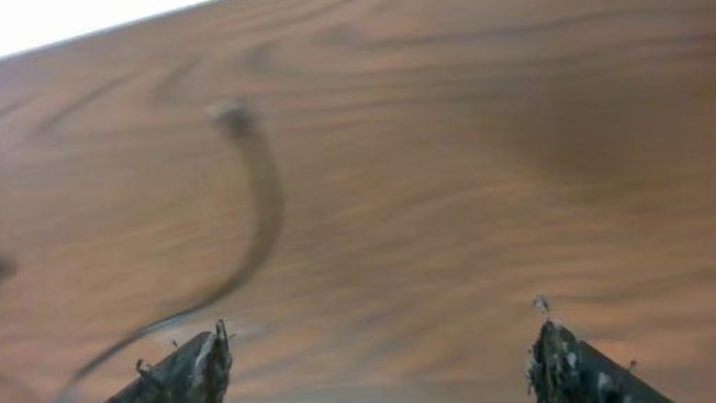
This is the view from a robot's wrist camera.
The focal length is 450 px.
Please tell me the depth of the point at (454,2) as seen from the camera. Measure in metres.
0.366
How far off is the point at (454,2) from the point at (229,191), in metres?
0.238
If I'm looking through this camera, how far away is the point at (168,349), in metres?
0.343
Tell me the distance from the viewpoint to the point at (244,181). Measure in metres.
0.368
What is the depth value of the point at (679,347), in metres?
0.259
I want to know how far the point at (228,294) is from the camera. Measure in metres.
0.344
